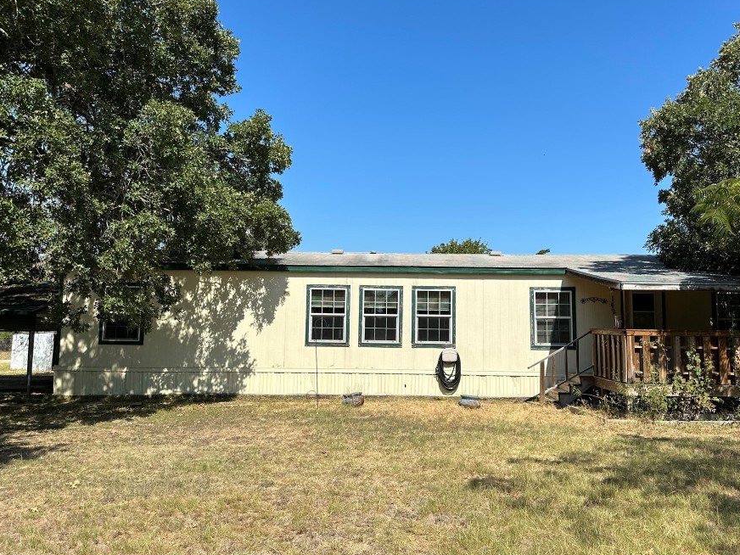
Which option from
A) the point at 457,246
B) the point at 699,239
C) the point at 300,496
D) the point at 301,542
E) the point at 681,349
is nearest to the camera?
the point at 301,542

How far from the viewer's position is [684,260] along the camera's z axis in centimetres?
1323

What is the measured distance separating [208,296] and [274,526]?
370 inches

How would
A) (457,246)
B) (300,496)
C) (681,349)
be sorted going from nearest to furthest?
(300,496) < (681,349) < (457,246)

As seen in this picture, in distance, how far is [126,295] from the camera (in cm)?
990

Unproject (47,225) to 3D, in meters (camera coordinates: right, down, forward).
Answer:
(-4.76, -0.77, 8.12)

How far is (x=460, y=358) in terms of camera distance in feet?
42.3

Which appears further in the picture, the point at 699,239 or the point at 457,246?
the point at 457,246

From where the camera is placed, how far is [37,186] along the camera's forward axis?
8026 millimetres

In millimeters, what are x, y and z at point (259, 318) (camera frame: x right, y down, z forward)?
(-2709, 1014, 13289)

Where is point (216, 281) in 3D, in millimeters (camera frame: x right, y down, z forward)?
(-3763, 97, 13380)

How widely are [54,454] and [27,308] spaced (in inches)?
261

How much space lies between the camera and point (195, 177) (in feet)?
31.7

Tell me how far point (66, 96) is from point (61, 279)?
11.1 feet

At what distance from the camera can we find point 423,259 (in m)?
14.5

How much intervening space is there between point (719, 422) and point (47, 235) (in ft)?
37.5

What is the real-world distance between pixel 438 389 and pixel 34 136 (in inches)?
371

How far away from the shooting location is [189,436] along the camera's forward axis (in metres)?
8.72

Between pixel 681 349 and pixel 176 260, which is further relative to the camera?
pixel 176 260

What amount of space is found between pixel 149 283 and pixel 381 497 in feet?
24.8

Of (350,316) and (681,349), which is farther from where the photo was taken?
(350,316)

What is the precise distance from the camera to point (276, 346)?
521 inches

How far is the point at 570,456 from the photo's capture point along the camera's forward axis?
702cm
